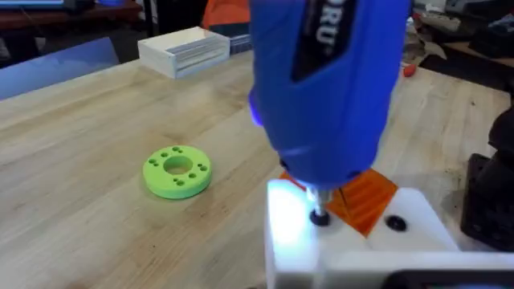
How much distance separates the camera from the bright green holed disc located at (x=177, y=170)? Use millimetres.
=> About 401 mm from the camera.
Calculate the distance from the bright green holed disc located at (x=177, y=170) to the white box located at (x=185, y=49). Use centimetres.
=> My estimate is 34.6 cm.
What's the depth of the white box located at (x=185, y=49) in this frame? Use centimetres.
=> Maybe 63.9 cm.
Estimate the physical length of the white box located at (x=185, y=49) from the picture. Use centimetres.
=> 21.5 cm or so.
